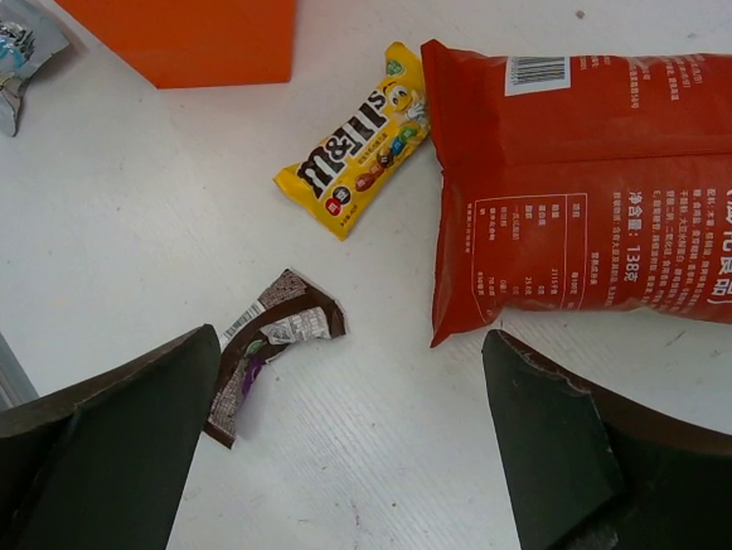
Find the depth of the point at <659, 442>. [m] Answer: 0.067m
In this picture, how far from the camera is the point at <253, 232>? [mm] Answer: 362mm
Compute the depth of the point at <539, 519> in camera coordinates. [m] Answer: 0.102m
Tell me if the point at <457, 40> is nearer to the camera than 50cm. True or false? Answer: True
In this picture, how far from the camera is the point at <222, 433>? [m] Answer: 0.317m
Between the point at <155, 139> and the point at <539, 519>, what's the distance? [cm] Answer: 38.5cm
